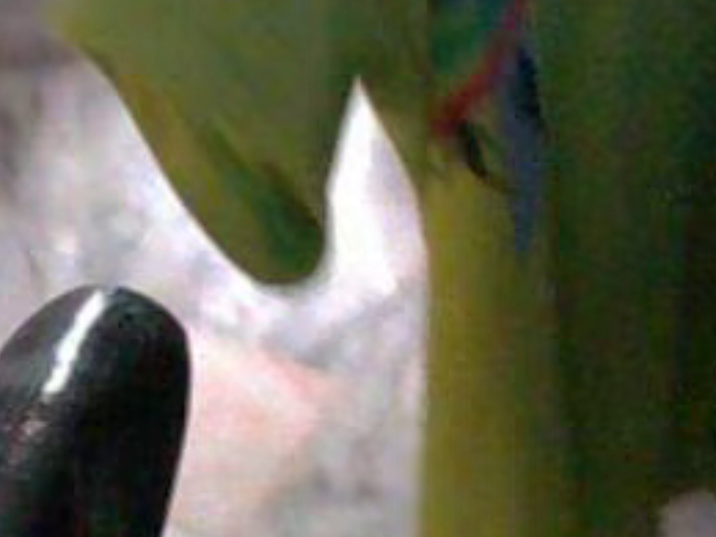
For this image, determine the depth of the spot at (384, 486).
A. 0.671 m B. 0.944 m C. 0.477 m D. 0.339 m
B
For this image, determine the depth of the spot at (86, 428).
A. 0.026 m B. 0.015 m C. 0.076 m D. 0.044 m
C
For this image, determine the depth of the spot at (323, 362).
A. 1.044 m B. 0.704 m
A
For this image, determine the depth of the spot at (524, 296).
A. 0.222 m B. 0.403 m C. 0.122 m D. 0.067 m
B
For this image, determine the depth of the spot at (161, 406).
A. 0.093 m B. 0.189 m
A
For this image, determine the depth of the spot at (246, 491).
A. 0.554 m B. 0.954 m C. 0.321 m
B
